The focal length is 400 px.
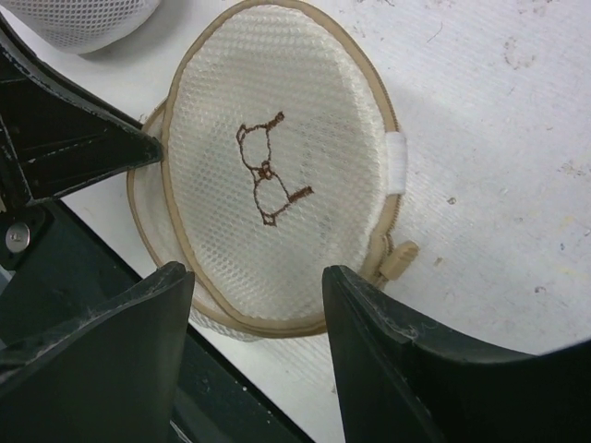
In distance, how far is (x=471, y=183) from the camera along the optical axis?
0.286m

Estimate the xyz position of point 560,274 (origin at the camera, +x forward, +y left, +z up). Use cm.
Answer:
(26.7, -16.8, -3.4)

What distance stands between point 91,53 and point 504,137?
371 mm

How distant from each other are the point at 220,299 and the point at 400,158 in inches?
4.86

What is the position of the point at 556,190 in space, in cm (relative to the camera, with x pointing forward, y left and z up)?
(27.3, -17.0, 2.0)

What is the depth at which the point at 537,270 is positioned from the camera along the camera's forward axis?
0.270m

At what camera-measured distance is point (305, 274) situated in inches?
7.40

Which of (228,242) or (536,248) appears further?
(536,248)

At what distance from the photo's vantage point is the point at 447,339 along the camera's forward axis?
79mm

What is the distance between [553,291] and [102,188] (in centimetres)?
36.1

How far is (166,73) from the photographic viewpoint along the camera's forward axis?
354 millimetres

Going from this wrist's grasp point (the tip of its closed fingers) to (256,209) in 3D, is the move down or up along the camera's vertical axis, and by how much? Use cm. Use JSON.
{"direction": "up", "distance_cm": 2.4}

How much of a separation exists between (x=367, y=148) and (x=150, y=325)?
104mm

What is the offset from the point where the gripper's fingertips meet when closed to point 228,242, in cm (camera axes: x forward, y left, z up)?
(7.1, 2.2, 0.7)

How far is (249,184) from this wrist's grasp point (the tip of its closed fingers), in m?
0.069

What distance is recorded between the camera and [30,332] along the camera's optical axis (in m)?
0.351

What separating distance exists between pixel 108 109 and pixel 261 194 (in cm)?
10.9

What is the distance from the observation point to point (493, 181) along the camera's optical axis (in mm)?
283

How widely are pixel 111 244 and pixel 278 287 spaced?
21.5cm

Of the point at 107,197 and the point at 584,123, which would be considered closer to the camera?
the point at 584,123

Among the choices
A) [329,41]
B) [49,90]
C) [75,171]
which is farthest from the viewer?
[75,171]

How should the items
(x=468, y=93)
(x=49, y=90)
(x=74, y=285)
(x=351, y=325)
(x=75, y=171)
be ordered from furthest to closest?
(x=74, y=285) → (x=468, y=93) → (x=75, y=171) → (x=49, y=90) → (x=351, y=325)

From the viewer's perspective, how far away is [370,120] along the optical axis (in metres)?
0.157

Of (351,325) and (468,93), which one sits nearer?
(351,325)

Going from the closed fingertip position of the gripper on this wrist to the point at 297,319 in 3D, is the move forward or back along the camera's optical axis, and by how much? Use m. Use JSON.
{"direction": "forward", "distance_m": 0.041}

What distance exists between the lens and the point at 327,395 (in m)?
0.289

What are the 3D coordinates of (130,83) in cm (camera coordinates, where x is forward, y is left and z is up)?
(36.2, 15.4, 12.9)
